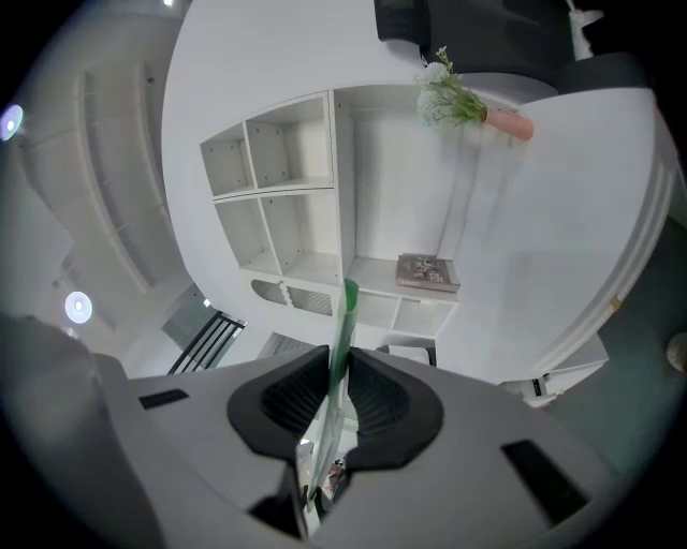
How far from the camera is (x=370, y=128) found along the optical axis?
0.514m

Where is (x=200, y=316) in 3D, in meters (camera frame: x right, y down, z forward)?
(-2.863, 0.925, 2.581)

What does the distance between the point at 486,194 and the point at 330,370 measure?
70.4 centimetres

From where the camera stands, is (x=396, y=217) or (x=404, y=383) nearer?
(x=404, y=383)

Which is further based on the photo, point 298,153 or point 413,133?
point 298,153

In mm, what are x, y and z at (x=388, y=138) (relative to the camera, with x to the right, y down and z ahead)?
(179, -522, 523)

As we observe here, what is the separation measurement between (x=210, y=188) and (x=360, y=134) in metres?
0.711

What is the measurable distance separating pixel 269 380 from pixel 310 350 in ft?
0.125

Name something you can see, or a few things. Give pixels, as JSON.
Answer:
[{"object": "board", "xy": [341, 344]}]

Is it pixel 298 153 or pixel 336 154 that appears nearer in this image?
pixel 336 154

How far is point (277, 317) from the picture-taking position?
5.681 ft

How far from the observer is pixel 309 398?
0.086m

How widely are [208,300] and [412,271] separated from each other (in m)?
3.147

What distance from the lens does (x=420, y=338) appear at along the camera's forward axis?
3.979 ft

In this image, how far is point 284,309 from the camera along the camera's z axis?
992 millimetres

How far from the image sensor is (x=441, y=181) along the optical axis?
22.01 inches

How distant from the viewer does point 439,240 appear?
0.714 meters

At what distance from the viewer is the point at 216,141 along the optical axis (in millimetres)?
507
